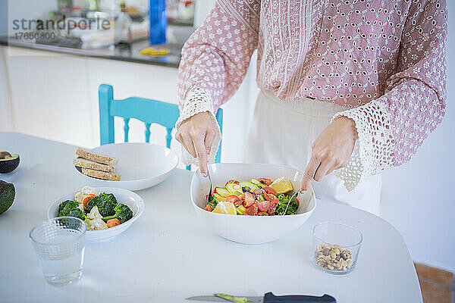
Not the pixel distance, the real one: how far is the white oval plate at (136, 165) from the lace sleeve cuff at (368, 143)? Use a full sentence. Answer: The straight-line distance between the white oval plate at (136, 165) and the lace sleeve cuff at (368, 143) is 554 millimetres.
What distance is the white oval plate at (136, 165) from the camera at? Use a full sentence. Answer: The distance from the camera to the white oval plate at (136, 165) comes out to 1459 millimetres.
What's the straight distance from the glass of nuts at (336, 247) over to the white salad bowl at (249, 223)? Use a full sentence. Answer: The distance from the glass of nuts at (336, 247) to the white salad bowl at (249, 223) is 154 millimetres.
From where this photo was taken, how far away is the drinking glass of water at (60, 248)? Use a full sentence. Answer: The distance between the lens and the drinking glass of water at (60, 248) is 1037 millimetres.
